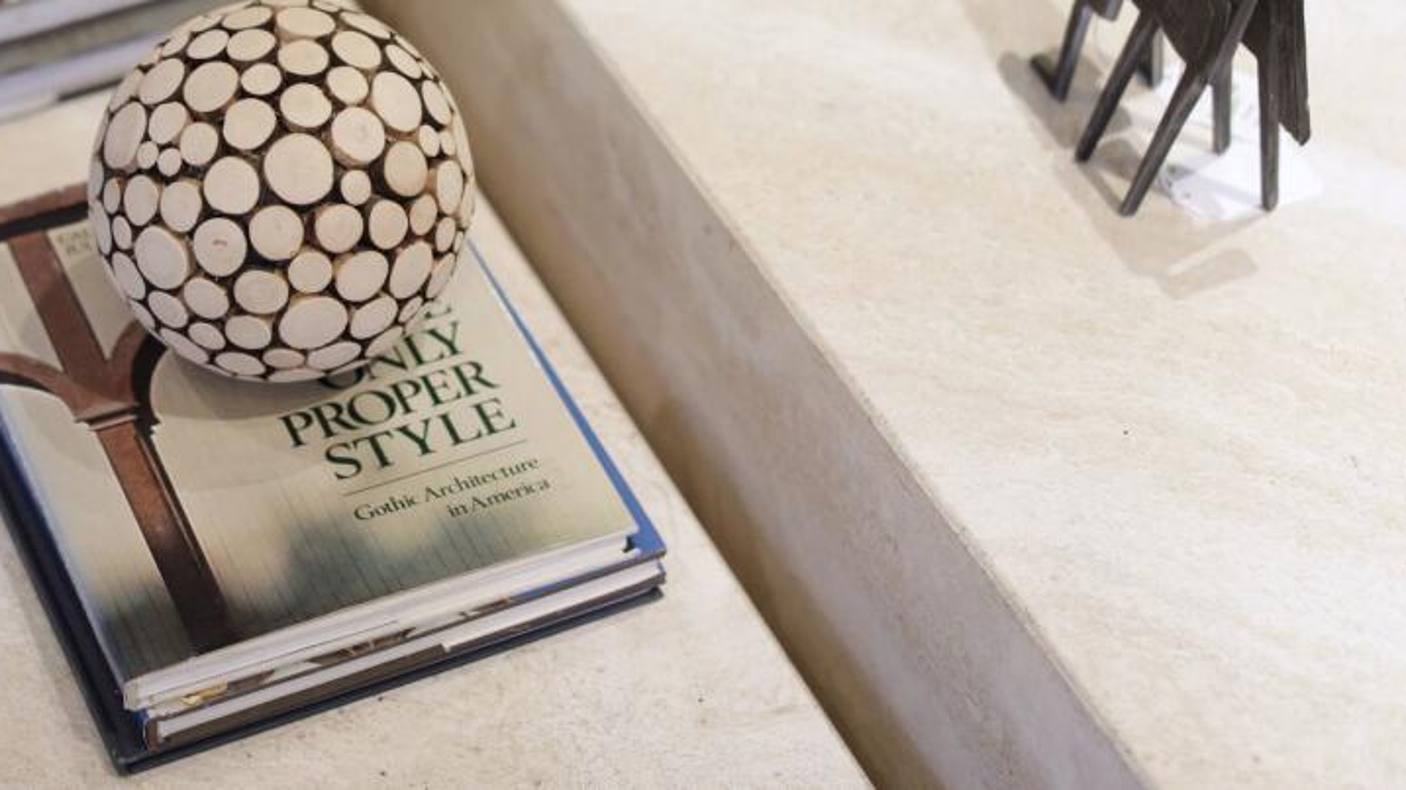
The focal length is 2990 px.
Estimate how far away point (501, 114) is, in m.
1.398
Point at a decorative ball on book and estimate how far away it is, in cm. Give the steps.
Position in the image: (283, 191)
Opposite edges: (132, 312), (424, 59)
Apparent size = sqrt((424 - 132)^2 + (312 - 59)^2) = 386 px
True size: about 14.5 cm
Depth = focal length * true size / apparent size = 2990 * 14.5 / 386 = 112.3 cm
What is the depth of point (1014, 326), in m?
1.187
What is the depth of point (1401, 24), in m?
1.308
